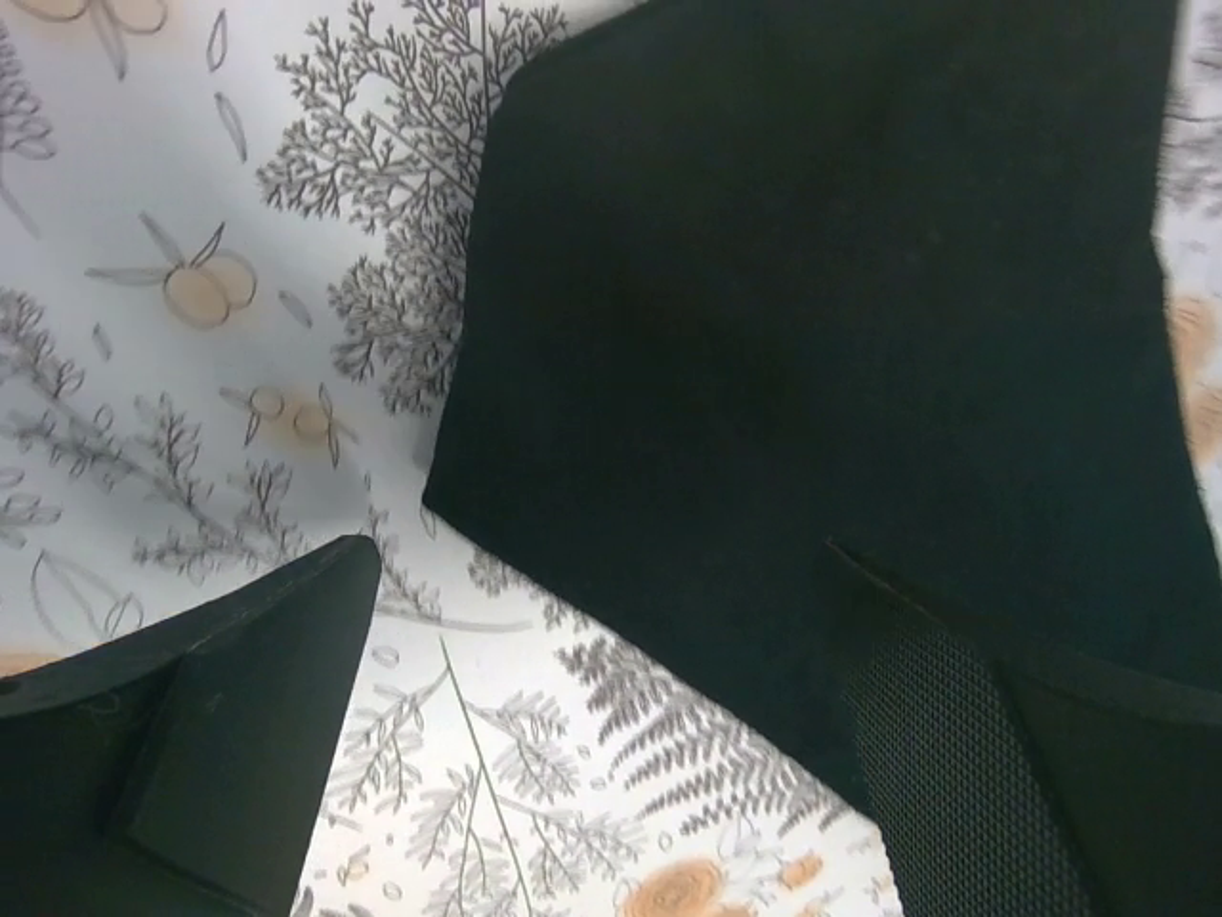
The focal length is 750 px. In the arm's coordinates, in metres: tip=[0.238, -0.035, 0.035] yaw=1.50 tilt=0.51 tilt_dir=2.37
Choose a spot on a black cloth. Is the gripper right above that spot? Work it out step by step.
Black cloth: pixel (816, 281)
Where the gripper would land: (553, 496)
Gap right in the image ≈ 0.061 m
Gap up in the image ≈ 0.044 m
Image right, in the arm's axes = (cos(yaw), sin(yaw)) = (cos(1.50), sin(1.50)) = (0.071, 0.997)
Image up, in the arm's axes = (-sin(yaw), cos(yaw)) = (-0.997, 0.071)
Move = gap right * image right + gap up * image up = 0.061 * (0.071, 0.997) + 0.044 * (-0.997, 0.071) = (-0.040, 0.064) m
Target = tip + move = (0.238, -0.035) + (-0.040, 0.064) = (0.198, 0.029) m
Length of the move = sqrt((-0.040)^2 + 0.064^2) = 0.075 m
Lined up (within 0.02 m)? 0.075 >= 0.02, so no
